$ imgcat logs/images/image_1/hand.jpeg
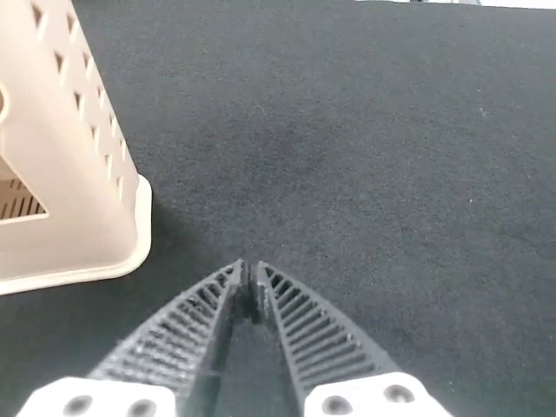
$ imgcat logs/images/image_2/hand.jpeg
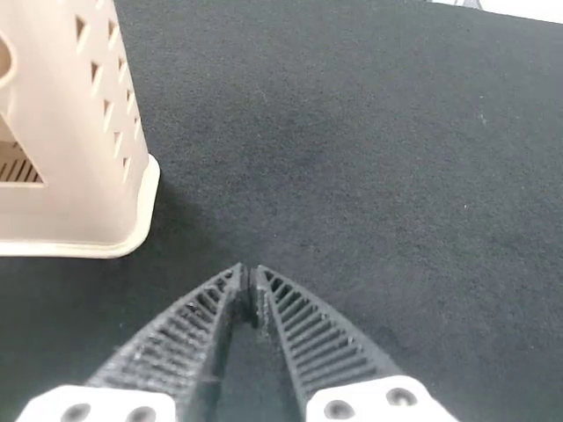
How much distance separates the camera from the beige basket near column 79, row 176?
Roughly 151 millimetres
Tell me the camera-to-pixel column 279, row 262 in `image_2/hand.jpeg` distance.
Roughly 205 millimetres
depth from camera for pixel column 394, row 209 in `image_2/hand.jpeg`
Roughly 230 millimetres
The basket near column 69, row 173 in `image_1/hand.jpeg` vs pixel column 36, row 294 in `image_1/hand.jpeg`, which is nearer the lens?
The basket near column 69, row 173 in `image_1/hand.jpeg`
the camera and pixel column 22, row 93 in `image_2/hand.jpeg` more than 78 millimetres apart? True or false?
True
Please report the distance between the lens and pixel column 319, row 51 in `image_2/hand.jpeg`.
Roughly 312 millimetres
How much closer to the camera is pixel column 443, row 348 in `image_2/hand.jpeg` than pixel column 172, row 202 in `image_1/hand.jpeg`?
48 millimetres
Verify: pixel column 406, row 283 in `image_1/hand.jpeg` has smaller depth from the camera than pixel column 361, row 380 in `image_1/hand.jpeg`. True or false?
False
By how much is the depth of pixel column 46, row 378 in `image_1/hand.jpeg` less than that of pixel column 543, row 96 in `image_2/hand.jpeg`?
123 millimetres
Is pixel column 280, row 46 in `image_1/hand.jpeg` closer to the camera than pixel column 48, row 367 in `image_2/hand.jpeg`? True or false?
False
